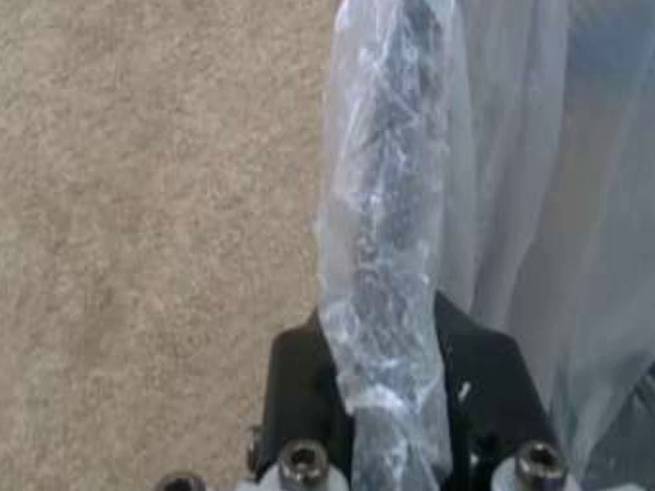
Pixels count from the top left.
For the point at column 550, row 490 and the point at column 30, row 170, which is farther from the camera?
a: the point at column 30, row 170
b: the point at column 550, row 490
a
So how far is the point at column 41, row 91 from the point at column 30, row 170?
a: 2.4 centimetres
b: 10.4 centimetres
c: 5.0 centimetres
c
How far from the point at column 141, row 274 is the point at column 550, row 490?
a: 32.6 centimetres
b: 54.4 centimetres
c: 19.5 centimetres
a
